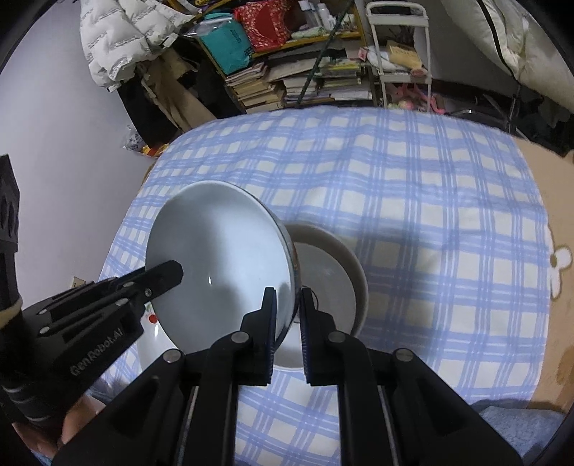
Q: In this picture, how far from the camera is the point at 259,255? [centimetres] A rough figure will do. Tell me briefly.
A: The distance between the lens and the point at 259,255 is 14cm.
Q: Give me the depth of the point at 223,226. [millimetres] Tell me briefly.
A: The point at 223,226 lies at roughly 147mm from the camera.
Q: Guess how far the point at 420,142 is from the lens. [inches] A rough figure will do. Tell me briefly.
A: Along the camera's viewing axis, the point at 420,142 is 10in out.
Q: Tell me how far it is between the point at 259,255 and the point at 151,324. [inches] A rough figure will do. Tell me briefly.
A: The real-world distance between the point at 259,255 and the point at 151,324 is approximately 10in.
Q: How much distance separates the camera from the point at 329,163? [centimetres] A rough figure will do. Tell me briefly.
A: The camera sees the point at 329,163 at a depth of 30cm.
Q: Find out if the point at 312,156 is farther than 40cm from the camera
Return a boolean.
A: False
